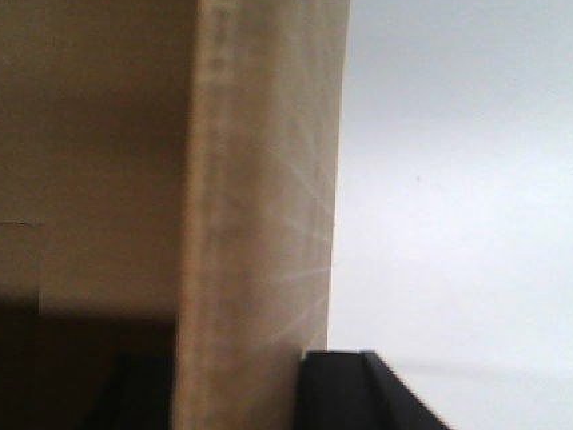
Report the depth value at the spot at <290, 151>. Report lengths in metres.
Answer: 0.092 m from the camera.
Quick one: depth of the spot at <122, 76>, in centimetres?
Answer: The depth is 34.7 cm.
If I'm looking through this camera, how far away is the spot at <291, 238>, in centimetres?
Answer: I'd say 9.8 cm.
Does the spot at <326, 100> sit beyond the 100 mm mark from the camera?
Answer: yes
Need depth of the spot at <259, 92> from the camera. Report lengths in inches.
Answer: That's 2.8 in.
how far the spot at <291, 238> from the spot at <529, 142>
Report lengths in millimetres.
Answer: I get 377 mm.
